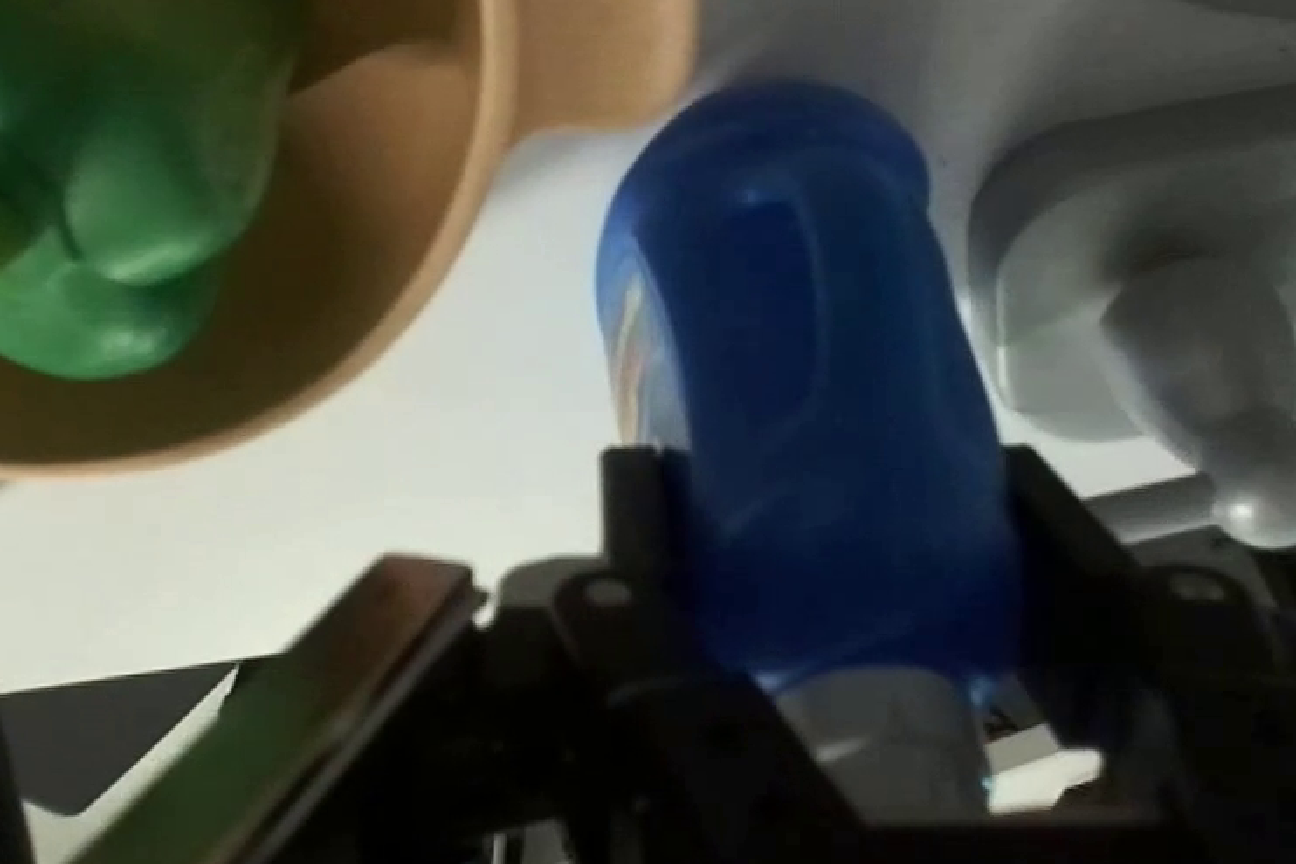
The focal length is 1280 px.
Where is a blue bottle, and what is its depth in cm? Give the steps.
Position in the image: (799, 346)
Opposite edges: (687, 493), (990, 412)
Size in the image = √((990 - 687)² + (493 - 412)²) = 314 px
Actual size ≈ 3.8 cm
Distance from the camera = focal length × actual size / size in the image = 1280 × 3.8 / 314 = 15.5 cm
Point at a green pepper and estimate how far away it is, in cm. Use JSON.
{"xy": [49, 100], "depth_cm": 11.9}
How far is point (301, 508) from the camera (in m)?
0.27
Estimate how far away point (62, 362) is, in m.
0.14
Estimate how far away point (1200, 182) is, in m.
0.19
